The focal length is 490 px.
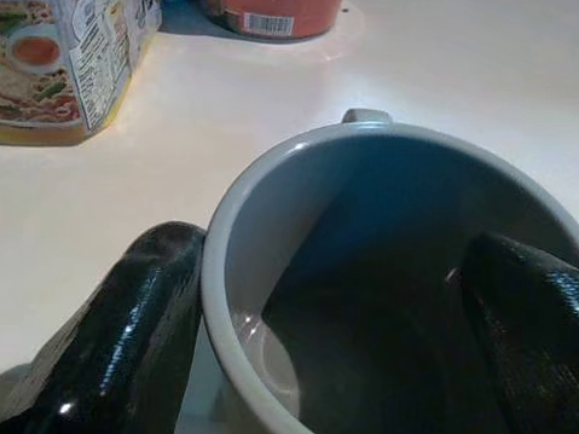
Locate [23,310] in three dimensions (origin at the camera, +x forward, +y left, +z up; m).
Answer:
(0.174, 0.094, -0.033)

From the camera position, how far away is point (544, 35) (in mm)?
379

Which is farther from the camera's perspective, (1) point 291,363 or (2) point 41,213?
(2) point 41,213

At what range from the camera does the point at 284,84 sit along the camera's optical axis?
0.961 ft

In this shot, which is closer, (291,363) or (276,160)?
(276,160)

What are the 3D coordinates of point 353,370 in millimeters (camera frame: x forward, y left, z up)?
(153, -20, -47)

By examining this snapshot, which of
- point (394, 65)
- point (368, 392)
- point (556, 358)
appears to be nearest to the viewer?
point (556, 358)

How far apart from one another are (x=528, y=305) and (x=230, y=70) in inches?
9.98

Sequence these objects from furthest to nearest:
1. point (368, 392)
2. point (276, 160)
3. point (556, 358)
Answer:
point (368, 392) > point (276, 160) > point (556, 358)

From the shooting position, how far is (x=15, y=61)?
19.4 cm

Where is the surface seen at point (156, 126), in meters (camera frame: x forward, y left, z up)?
(0.252, 0.068, 0.047)

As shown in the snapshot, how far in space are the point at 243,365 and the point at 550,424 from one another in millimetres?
46

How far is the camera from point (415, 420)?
0.464 ft

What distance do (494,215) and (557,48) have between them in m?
0.314

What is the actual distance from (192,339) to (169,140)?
17.0cm

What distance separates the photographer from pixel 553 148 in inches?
10.81

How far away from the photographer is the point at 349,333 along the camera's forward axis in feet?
0.522

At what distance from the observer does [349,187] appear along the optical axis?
133 mm

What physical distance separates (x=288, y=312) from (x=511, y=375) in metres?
0.091

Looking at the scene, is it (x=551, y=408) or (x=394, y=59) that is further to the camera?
(x=394, y=59)

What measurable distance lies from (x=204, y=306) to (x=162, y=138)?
17.4 centimetres

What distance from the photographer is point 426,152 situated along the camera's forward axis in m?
0.121

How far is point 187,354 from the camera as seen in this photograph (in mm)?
90
